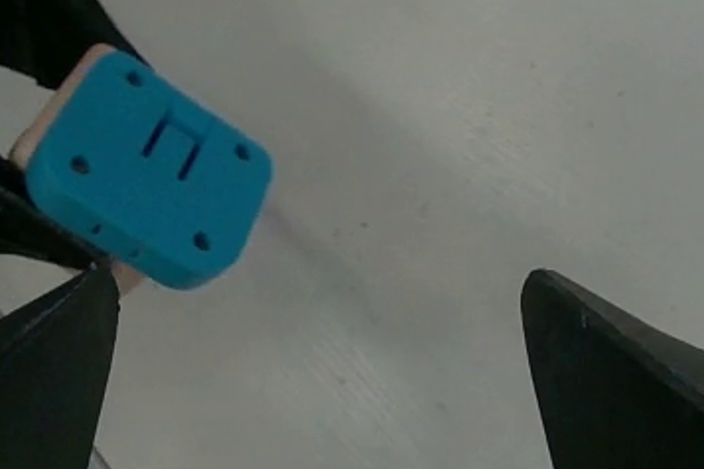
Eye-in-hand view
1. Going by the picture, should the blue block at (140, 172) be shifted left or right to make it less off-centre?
right
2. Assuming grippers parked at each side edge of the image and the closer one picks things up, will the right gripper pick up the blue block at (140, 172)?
no
